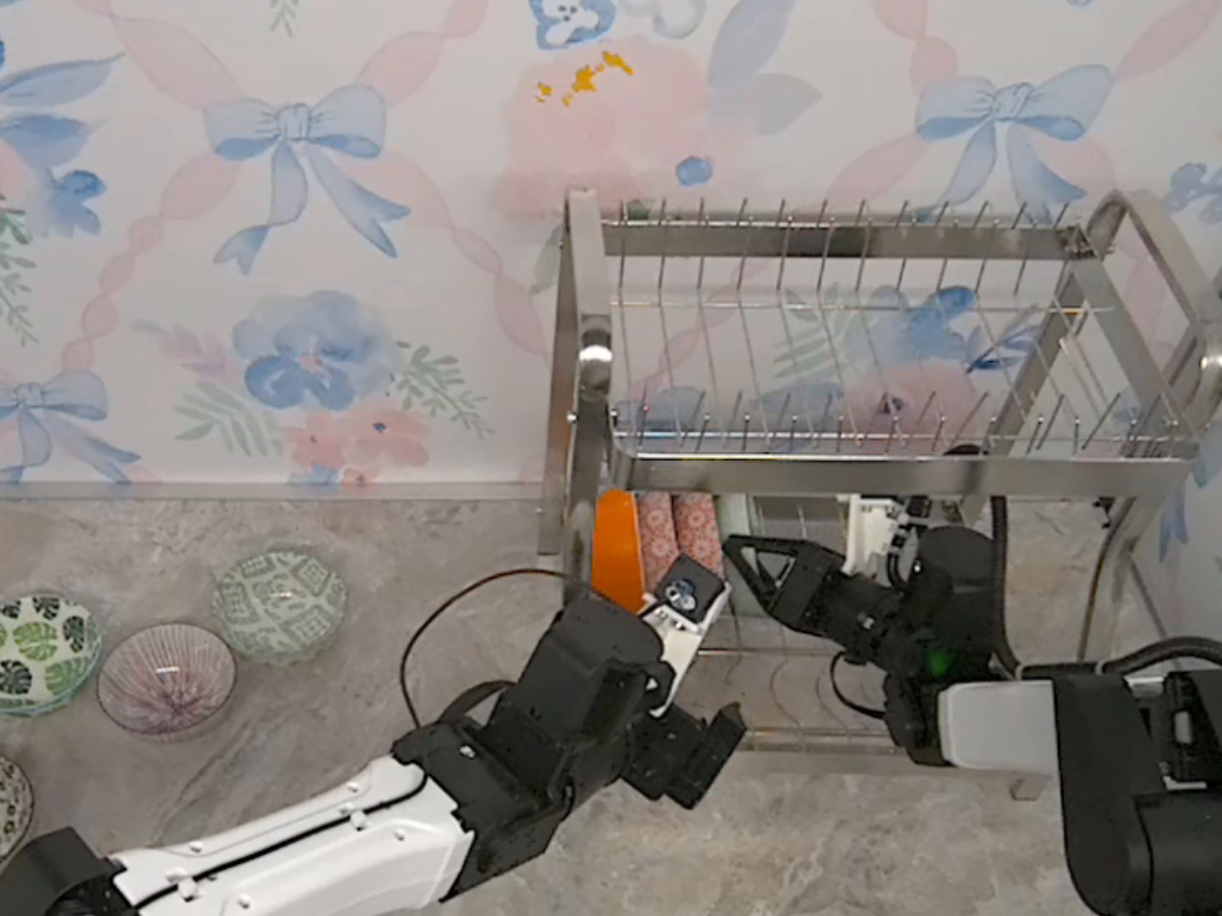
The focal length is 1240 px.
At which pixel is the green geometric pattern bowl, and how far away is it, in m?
(270, 605), 1.118 m
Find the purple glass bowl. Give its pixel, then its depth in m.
(165, 677), 1.066 m
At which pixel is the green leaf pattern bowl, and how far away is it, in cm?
(24, 654), 108.5 cm
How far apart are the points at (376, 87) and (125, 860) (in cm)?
68.6
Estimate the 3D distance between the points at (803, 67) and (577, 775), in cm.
61.1
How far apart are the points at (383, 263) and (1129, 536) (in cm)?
62.3
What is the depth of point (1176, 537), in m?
1.195
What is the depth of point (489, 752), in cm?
66.2
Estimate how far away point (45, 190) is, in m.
1.015
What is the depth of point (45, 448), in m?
1.232
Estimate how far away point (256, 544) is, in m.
1.194
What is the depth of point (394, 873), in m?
0.577
